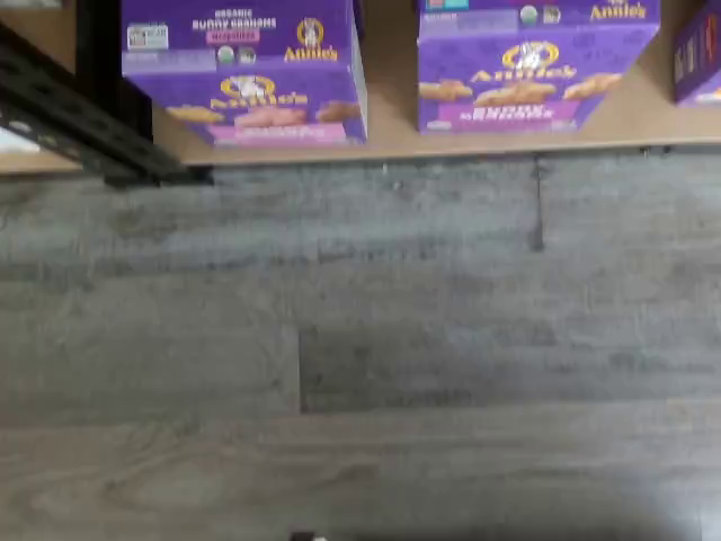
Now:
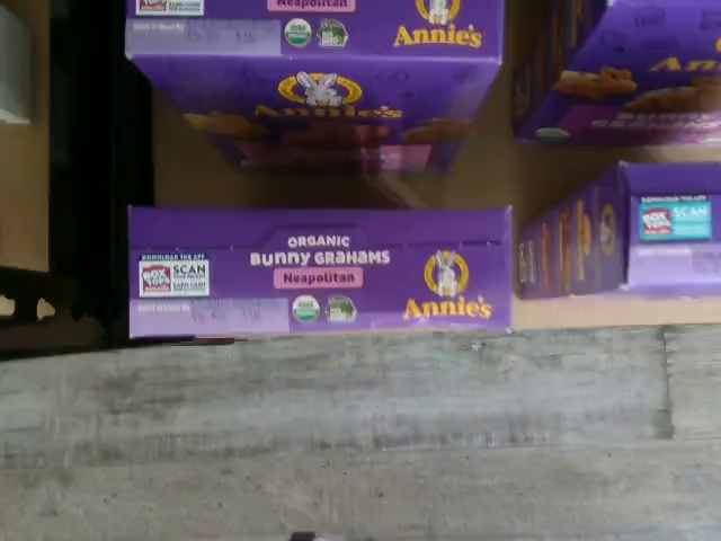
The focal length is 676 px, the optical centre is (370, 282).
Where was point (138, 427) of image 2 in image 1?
[142, 249]
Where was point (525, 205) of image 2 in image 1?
hidden
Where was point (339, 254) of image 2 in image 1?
[246, 24]
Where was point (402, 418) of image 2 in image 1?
[340, 240]
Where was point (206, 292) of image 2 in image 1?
[167, 48]
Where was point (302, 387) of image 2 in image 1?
[265, 218]
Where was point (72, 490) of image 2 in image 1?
[93, 296]
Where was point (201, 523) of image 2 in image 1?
[189, 318]
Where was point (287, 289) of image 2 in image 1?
[215, 45]
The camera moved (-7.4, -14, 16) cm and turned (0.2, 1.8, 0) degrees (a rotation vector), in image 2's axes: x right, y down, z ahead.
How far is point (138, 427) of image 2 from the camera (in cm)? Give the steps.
In image 1: (142, 249)
Lens distortion: small
Without the rotation = (142, 249) rotated by (-0.2, -1.8, 0) degrees = (118, 251)
Shift in y = 251 − 427 = -176 px
Pixels from centre = 251 − 282 = -31 px
Depth = (focal length × move down − pixels from centre × move ahead) / shift = (676 × (-14) − (-31) × 16) / (-176) = (-9464 − (-496)) / (-176) = -8968 / (-176) = 51.0 cm
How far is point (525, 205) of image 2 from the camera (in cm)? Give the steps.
In image 1: hidden, so can't triangulate
Depth ≈ 44.2 cm
